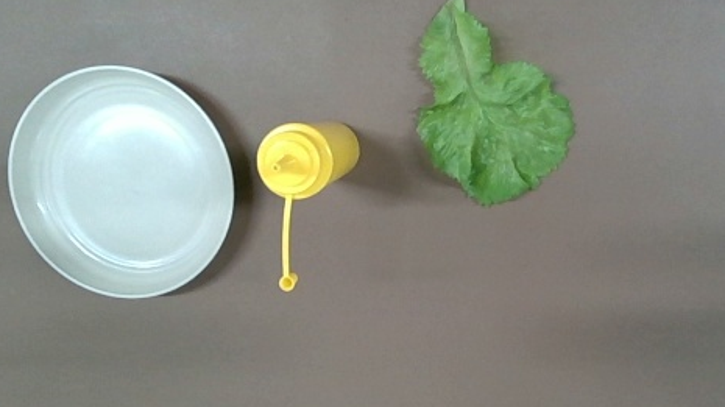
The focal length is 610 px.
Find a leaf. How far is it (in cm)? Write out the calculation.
Position in the image: (498, 131)
Opposite edges: (422, 51), (546, 175)
Apparent size = √((546 − 422)² + (175 − 51)²) = 175 px
Physical size ≈ 14.3 cm
Depth = focal length × physical size ÷ apparent size = 610 × 14.3 ÷ 175 = 49.8 cm
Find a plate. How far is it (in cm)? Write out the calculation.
Position in the image: (119, 172)
Opposite edges: (36, 97), (205, 266)
Apparent size = √((205 − 36)² + (266 − 97)²) = 239 px
Physical size ≈ 19.7 cm
Depth = focal length × physical size ÷ apparent size = 610 × 19.7 ÷ 239 = 50.3 cm
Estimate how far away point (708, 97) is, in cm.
48.3
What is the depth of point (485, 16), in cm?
48.6
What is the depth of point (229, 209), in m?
0.50
